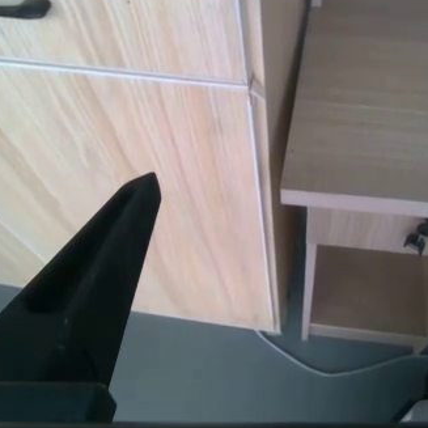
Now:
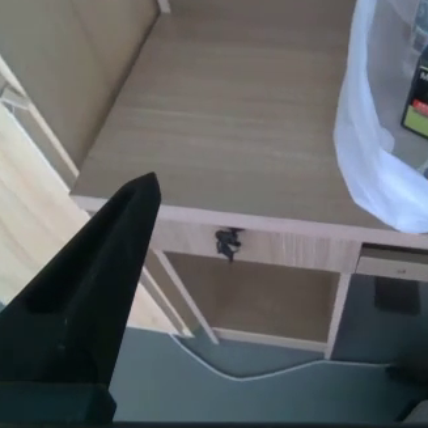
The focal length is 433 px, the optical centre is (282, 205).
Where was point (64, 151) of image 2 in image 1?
[267, 144]
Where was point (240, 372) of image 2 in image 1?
[331, 367]
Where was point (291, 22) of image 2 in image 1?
out of view
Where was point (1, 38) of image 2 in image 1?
[264, 28]
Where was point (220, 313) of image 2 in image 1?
[318, 309]
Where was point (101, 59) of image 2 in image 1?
[288, 52]
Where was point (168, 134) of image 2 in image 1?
[362, 127]
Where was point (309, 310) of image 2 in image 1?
[403, 304]
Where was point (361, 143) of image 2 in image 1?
out of view
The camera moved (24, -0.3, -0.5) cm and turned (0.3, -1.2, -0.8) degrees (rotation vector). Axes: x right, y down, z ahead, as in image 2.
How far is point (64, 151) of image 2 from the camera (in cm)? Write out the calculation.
In image 1: (267, 144)
Lens distortion: small
Without the rotation = (267, 144) rotated by (-0.3, 1.2, 0.8) degrees = (277, 146)
Shift in x = 277 − 64 = 213 px
Pixels from centre = 277 − 282 = -5 px
Depth = (focal length × move right − pixels from centre × move ahead) ÷ shift = (433 × 24 − (-5) × (-0.5)) ÷ 213 = (10392 − 2.5) ÷ 213 = 10389.5 ÷ 213 = 48.8 cm
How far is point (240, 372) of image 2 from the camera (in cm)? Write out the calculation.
In image 1: (331, 367)
Lens distortion: small
Without the rotation = (331, 367) rotated by (-0.3, 1.2, 0.8) degrees = (338, 371)
Shift in x = 338 − 240 = 98 px
Pixels from centre = 338 − 282 = 56 px
Depth = (focal length × move right − pixels from centre × move ahead) ÷ shift = (433 × 24 − 56 × (-0.5)) ÷ 98 = (10392 − (-28)) ÷ 98 = 10420 ÷ 98 = 106.3 cm
